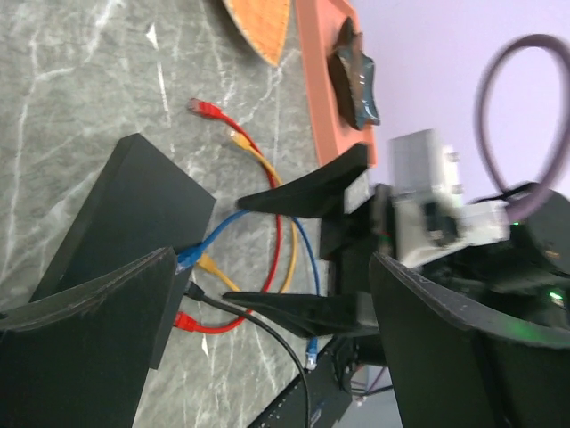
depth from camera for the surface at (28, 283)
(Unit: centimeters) 22.2 cm
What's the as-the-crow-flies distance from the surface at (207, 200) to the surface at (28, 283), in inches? 6.0 in
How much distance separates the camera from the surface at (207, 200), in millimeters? 330 mm
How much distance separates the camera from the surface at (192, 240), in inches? 12.3 in
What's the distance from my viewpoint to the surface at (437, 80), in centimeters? 78.1 cm
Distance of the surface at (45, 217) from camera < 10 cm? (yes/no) no
